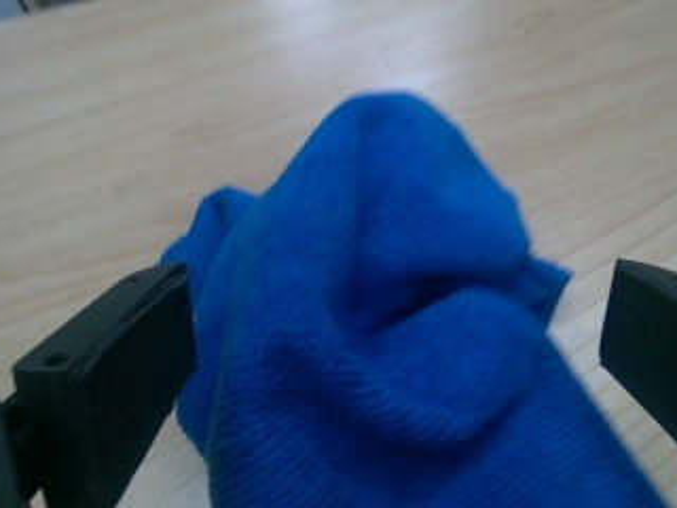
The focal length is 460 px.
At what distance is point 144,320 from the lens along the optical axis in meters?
0.07

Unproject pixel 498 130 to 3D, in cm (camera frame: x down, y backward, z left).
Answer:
(-6.4, -23.6, -8.3)

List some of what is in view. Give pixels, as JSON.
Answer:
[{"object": "crumpled blue cloth", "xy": [396, 350]}]

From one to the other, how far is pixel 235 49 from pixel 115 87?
0.08m

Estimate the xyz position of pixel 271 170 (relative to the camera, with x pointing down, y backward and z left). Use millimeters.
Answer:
(-40, -223, 32)

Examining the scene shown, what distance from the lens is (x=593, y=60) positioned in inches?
10.77

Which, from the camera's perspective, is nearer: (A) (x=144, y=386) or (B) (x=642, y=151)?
(A) (x=144, y=386)

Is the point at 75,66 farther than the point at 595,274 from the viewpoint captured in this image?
Yes

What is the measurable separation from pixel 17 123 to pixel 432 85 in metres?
0.23

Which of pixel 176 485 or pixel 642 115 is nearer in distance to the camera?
pixel 176 485

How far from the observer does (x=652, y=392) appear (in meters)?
0.08

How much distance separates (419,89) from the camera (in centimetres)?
26.0

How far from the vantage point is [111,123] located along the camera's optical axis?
25.0cm

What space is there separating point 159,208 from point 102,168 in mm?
45

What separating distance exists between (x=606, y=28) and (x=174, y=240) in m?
0.30

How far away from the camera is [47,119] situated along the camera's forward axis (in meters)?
0.25

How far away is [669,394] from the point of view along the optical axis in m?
0.08

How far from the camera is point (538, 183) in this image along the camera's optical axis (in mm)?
212
